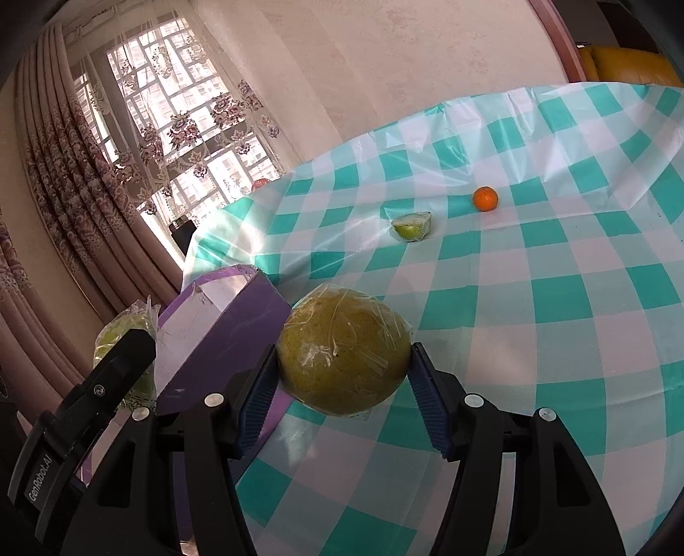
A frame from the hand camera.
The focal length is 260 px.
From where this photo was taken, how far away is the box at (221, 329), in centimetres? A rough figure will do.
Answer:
About 19 centimetres
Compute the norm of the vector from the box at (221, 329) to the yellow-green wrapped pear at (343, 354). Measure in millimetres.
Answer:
About 138 millimetres
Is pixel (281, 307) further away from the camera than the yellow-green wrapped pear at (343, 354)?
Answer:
Yes
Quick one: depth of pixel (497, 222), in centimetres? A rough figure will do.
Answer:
About 31 centimetres
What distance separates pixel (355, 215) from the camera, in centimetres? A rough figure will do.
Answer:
About 44 centimetres
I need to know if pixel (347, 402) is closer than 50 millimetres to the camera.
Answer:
No
